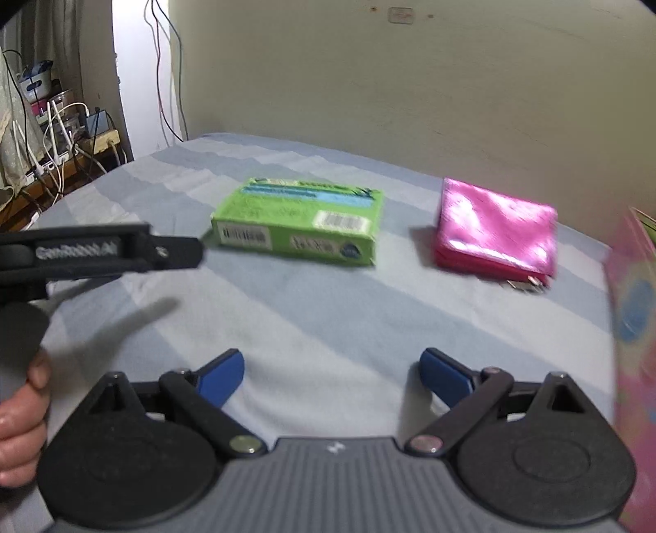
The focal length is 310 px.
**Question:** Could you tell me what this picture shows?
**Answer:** A gripper with blue-tipped jaws faces a green box and a shiny pink pouch on a striped cloth, with part of a hand at the left and a tangle of cables in the background.

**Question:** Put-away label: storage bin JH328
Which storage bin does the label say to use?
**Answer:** JH328

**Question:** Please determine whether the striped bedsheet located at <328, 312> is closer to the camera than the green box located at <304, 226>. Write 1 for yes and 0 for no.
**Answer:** 1

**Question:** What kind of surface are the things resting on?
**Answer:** A grey and white striped cloth

